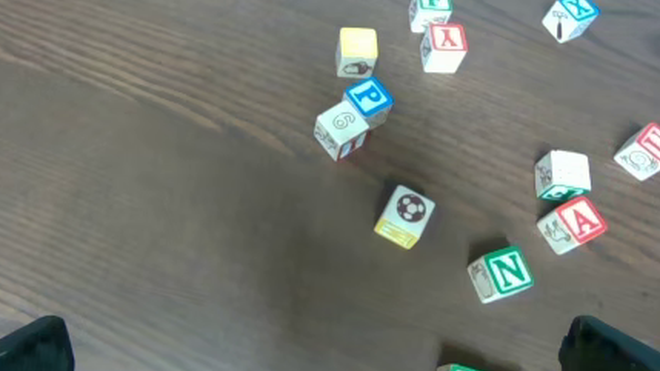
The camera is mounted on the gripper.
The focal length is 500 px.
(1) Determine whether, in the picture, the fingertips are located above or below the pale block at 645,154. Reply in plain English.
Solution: The fingertips appear below the pale block at 645,154 in the picture.
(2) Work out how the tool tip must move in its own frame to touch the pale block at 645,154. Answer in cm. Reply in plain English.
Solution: In the end effector's own frame, reaching the pale block at 645,154 takes a move of 27 cm to the right, 9 cm down and 30 cm forward.
